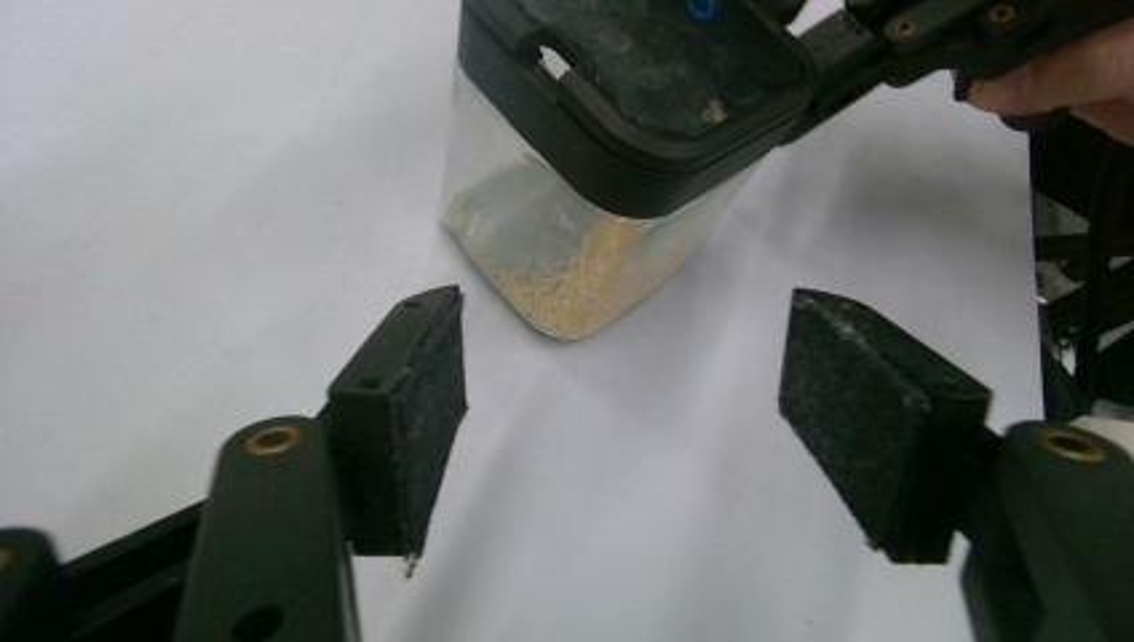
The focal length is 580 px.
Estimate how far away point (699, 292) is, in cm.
21.4
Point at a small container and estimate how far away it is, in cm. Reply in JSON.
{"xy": [627, 100], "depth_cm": 12.4}
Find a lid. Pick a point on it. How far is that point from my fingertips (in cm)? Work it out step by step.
Where the fingertips would meet: at (618, 331), depth ≈ 11.2 cm
Lid: at (677, 97), depth ≈ 12.8 cm
Ahead = object depth − fingertip depth = 12.8 − 11.2 = 1.6 cm
Right of the fingertips ≈ 1.5 cm
Down from the fingertips ≈ -5.1 cm
Total distance = √(ahead² + right² + down²) = √(1.6² + 1.5² + (-5.1)²) = 5.6 cm
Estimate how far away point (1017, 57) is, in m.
0.161
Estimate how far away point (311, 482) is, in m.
0.062
